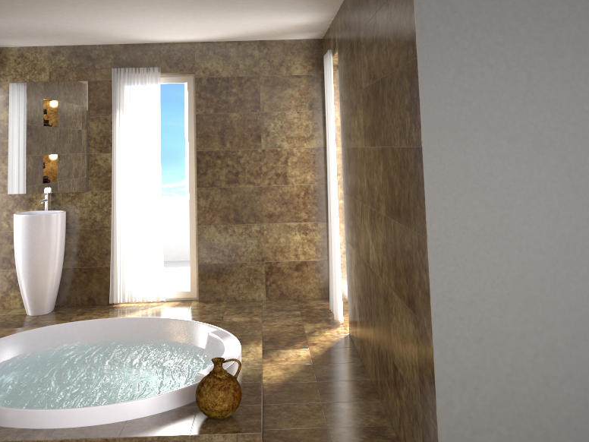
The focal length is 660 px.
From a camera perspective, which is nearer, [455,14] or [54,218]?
[455,14]

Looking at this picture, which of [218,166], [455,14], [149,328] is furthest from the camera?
[218,166]

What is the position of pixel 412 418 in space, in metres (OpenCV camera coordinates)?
(0.52, 0.84, 3.19)

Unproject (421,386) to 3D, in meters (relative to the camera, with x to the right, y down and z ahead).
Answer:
(0.52, 0.66, 2.95)

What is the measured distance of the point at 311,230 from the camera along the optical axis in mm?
6494

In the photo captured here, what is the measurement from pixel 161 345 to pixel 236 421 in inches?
62.0

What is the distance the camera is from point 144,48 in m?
6.22

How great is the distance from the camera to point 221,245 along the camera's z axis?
6.47m

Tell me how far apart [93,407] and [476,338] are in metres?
1.89

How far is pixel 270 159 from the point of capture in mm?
6399

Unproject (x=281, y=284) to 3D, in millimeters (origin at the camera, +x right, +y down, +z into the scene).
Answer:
(-124, 578, 6532)

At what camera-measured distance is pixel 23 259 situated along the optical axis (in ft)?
19.6

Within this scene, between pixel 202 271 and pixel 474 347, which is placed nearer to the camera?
pixel 474 347

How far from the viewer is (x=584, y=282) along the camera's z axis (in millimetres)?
2704

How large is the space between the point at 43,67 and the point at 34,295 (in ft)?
6.99

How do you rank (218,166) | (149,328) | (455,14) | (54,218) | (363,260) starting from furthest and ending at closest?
1. (218,166)
2. (54,218)
3. (149,328)
4. (363,260)
5. (455,14)

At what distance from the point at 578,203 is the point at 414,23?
3.13 ft

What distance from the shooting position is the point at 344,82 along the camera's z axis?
4843mm

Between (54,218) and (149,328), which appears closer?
(149,328)

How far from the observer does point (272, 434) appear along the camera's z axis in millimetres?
3642

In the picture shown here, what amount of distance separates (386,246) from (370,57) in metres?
1.04

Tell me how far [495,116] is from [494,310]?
2.44 ft

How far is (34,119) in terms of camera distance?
624cm
